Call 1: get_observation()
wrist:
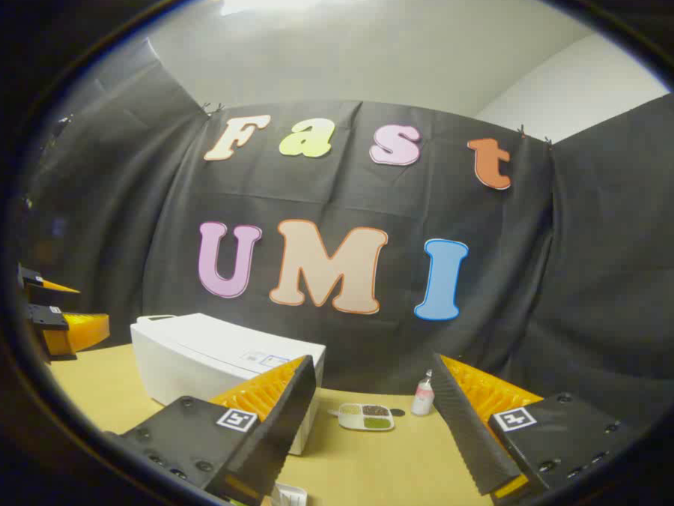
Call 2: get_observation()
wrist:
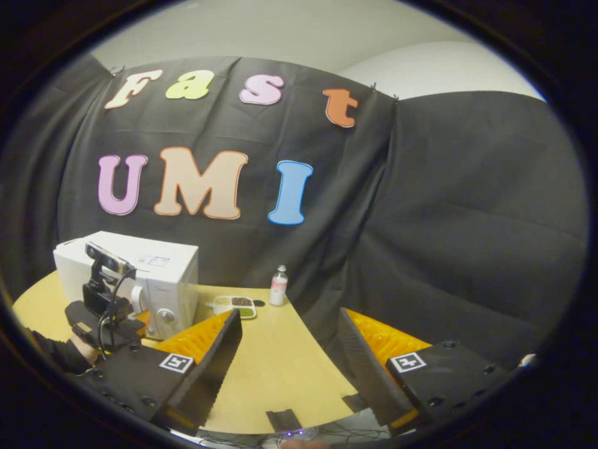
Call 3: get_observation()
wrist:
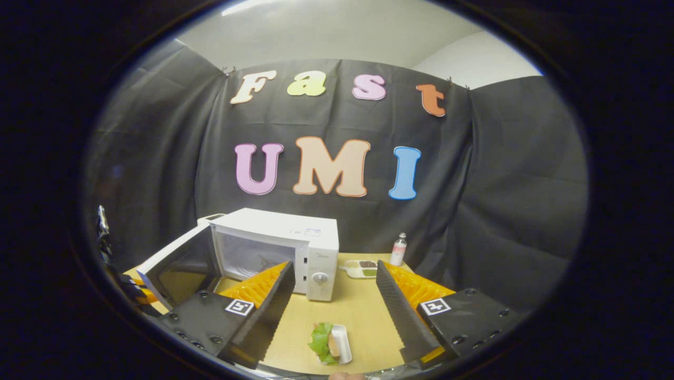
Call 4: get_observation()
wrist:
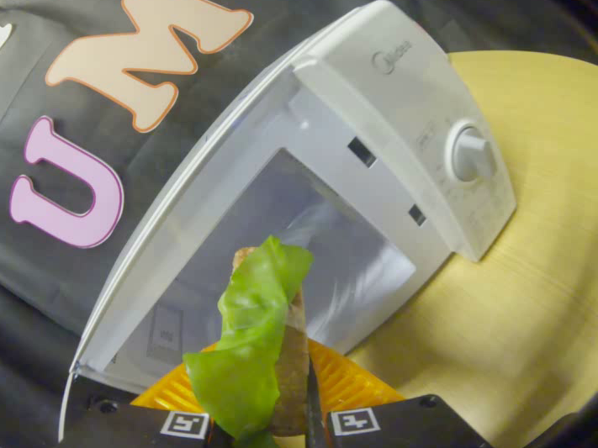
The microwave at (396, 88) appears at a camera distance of 0.127m.
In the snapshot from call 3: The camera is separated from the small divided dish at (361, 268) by 0.716m.
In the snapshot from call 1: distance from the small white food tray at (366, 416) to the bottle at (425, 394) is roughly 0.198m
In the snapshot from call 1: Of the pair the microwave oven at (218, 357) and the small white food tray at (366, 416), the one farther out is the small white food tray.
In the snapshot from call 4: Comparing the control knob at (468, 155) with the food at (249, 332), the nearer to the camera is the food.
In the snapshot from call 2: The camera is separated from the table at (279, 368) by 0.413m.
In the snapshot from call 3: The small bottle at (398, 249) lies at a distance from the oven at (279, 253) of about 0.549m.
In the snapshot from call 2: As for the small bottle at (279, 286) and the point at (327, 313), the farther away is the point at (327, 313).
